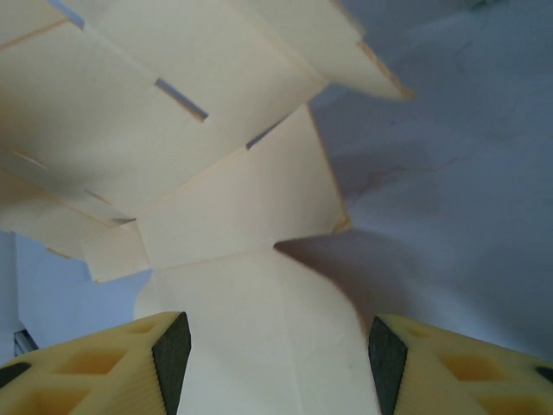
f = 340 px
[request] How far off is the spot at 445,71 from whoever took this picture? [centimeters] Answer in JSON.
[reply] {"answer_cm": 10.2}
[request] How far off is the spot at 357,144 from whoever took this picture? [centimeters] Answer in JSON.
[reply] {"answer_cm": 12.4}
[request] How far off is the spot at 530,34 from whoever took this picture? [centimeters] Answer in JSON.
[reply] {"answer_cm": 8.7}
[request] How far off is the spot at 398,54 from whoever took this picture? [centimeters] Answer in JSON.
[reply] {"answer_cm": 11.1}
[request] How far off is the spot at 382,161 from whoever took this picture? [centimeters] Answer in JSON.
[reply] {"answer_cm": 11.7}
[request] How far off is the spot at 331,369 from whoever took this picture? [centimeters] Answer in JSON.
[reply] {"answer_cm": 13.4}
